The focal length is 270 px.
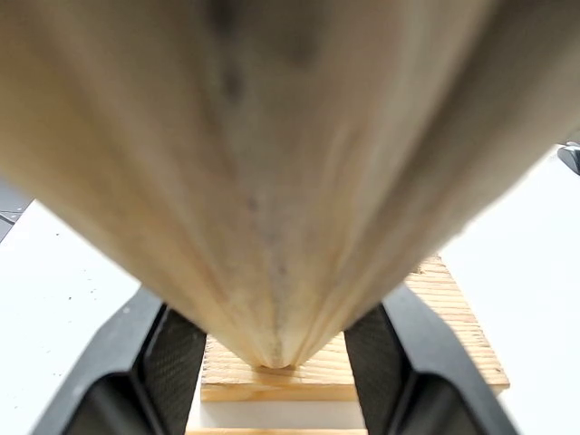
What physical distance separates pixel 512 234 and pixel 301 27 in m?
0.379

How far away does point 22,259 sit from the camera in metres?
0.217

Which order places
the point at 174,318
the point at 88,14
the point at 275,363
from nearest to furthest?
the point at 88,14 → the point at 174,318 → the point at 275,363

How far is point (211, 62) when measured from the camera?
0.032 meters

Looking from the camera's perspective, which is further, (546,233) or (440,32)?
(546,233)

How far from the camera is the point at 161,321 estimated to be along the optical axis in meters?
0.063

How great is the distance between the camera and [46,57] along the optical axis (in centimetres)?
2.7

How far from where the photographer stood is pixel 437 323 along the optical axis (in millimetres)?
63

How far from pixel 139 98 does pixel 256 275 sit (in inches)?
1.43

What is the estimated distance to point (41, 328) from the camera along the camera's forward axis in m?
0.186

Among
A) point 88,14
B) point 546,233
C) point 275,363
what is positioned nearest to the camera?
point 88,14

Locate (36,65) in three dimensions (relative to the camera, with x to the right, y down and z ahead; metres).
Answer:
(-0.026, -0.017, 0.028)

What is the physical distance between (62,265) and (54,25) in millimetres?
252

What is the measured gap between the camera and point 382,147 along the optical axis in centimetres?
3.9

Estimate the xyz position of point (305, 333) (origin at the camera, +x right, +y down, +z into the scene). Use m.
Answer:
(0.006, 0.027, 0.074)

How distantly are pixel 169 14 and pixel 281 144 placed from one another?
0.018 metres

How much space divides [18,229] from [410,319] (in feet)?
1.021

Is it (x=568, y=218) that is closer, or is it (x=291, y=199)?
(x=291, y=199)

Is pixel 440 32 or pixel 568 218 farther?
pixel 568 218

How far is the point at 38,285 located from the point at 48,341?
4.9 cm

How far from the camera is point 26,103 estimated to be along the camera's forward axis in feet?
0.103

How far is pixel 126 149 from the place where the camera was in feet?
0.123

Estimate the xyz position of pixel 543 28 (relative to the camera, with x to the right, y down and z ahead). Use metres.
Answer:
(0.031, -0.025, 0.032)
